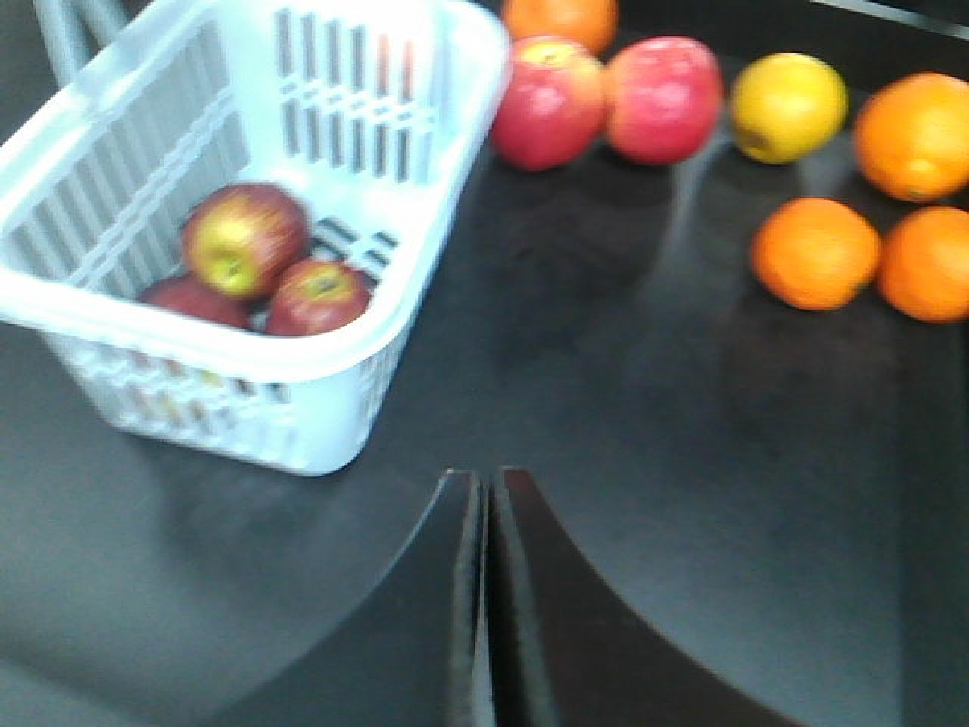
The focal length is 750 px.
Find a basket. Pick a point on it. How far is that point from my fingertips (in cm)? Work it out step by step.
Where the fingertips would meet: at (489, 530), depth ≈ 12.0 cm
Basket: at (358, 105), depth ≈ 52.6 cm
Forward = object depth − fingertip depth = 52.6 − 12.0 = 40.6 cm
Right of the fingertips ≈ -9.2 cm
Down from the fingertips ≈ -19.7 cm
Total distance = √(forward² + right² + down²) = √(40.6² + (-9.2)² + (-19.7)²) = 46.1 cm
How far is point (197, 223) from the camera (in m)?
0.42
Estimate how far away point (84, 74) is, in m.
0.35
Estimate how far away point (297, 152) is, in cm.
54.4
